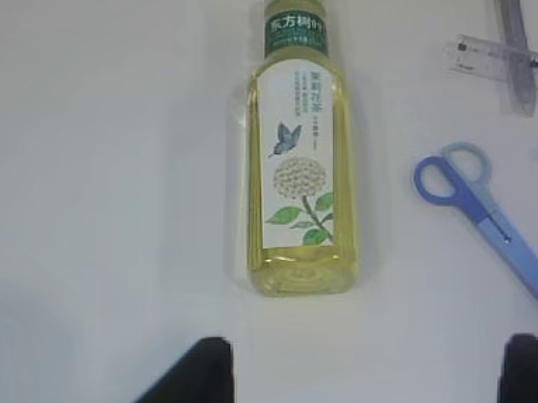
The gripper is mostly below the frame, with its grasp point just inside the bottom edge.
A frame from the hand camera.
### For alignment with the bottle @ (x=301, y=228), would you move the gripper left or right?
Left.

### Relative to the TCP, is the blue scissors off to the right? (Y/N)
Y.

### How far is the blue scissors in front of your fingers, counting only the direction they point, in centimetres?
About 30.8cm.

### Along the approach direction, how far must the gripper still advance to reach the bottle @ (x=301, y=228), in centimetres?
About 23.3cm.

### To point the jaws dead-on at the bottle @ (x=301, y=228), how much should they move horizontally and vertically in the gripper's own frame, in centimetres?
3.2cm to the left and 7.2cm down.

